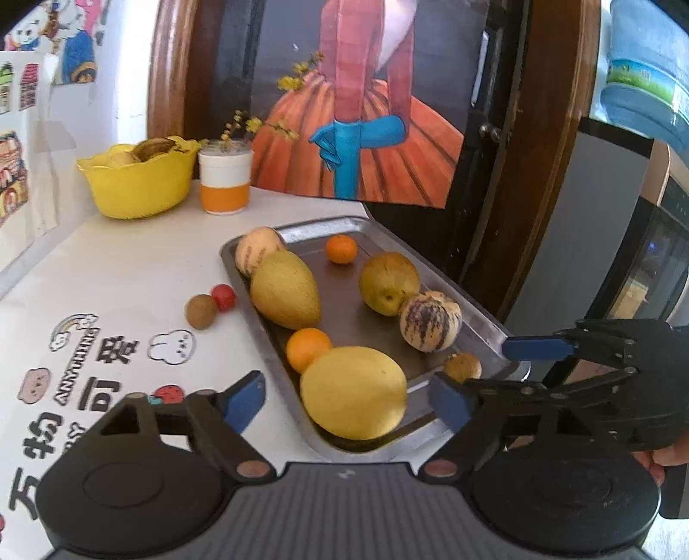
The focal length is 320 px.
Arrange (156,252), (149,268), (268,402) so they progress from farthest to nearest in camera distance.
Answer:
1. (156,252)
2. (149,268)
3. (268,402)

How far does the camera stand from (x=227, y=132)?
0.355m

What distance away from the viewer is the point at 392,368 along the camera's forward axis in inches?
6.60

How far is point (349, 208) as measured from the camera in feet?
1.726

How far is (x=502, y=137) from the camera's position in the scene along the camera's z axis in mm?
769

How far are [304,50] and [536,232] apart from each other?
2.367 ft

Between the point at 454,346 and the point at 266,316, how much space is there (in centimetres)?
16.0

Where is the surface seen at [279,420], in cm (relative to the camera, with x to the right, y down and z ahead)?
(-4.2, 7.6, 18.7)

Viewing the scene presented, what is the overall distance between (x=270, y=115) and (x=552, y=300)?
804 millimetres

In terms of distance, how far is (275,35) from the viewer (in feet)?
1.776

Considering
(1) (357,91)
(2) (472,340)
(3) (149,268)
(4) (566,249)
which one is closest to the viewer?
(2) (472,340)

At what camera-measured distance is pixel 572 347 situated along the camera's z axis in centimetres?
17.5

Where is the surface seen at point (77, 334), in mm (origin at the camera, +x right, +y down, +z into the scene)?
(-233, 31, 202)

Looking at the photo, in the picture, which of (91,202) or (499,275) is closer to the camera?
(91,202)

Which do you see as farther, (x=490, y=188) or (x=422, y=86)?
(x=490, y=188)

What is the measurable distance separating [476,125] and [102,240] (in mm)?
934

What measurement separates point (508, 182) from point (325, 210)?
1.998ft

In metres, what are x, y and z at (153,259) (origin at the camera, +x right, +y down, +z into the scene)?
(-0.220, -0.044, 0.313)

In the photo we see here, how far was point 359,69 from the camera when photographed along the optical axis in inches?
24.98

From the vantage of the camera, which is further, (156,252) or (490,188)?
(490,188)

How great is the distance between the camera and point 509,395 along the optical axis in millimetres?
94

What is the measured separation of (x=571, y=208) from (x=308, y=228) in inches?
23.40

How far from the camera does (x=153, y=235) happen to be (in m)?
0.360
